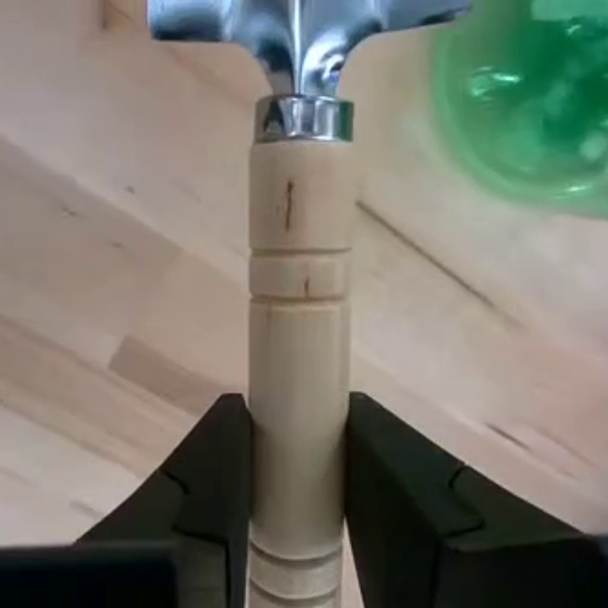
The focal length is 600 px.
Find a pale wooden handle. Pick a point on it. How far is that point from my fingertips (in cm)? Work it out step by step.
Where the fingertips would meet: at (307, 425), depth ≈ 10.9 cm
Pale wooden handle: at (301, 170), depth ≈ 8.8 cm
Forward = object depth - fingertip depth = 8.8 - 10.9 = -2.1 cm
Right of the fingertips ≈ -0.3 cm
Down from the fingertips ≈ -4.1 cm
Total distance = √(forward² + right² + down²) = √((-2.1)² + (-0.3)² + (-4.1)²) = 4.6 cm
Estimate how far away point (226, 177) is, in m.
0.17
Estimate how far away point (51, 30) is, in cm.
15.3
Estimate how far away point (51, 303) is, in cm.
17.3
